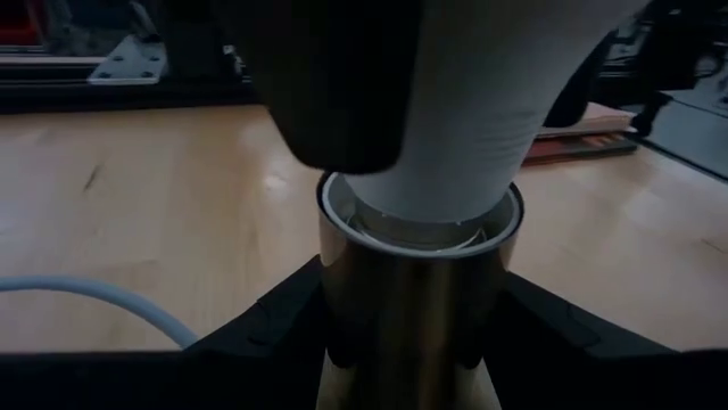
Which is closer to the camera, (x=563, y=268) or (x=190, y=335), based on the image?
(x=190, y=335)

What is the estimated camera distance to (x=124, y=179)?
214 mm

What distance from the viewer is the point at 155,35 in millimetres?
365

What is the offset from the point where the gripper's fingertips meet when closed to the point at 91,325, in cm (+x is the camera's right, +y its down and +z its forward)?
(-11.1, 2.4, 2.3)

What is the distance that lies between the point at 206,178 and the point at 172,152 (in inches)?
1.77

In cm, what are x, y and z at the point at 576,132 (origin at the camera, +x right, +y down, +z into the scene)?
(16.9, -6.1, 29.6)

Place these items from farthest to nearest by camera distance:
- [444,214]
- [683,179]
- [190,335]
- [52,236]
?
[683,179], [52,236], [190,335], [444,214]

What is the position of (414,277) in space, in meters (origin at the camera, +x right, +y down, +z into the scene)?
(0.008, 0.012, 0.062)

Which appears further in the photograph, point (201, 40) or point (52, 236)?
point (201, 40)

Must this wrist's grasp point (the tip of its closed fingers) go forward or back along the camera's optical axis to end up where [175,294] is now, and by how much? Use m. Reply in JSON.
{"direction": "forward", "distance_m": 0.038}

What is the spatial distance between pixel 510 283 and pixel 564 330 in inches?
0.82

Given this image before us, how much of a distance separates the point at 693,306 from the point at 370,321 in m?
0.171

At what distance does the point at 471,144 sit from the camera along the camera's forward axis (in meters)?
0.050

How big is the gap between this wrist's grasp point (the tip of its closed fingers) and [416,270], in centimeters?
4.9

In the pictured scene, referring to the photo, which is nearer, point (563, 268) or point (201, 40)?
point (563, 268)

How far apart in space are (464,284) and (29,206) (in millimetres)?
226

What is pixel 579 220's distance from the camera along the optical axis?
211mm

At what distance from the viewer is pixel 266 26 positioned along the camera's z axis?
3.6 cm

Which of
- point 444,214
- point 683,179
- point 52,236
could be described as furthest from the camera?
point 683,179

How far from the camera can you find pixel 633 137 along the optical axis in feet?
1.036

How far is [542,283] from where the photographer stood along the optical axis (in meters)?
0.168

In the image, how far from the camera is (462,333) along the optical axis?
2.93 inches

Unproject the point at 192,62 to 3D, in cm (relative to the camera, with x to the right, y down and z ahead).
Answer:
(-14.5, -12.2, 30.4)

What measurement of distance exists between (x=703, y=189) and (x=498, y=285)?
27.5cm

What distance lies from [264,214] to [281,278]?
4.8 cm

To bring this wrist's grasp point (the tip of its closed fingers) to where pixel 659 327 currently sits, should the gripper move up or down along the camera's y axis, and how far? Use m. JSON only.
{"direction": "down", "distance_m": 0.030}

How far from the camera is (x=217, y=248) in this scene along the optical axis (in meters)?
0.172
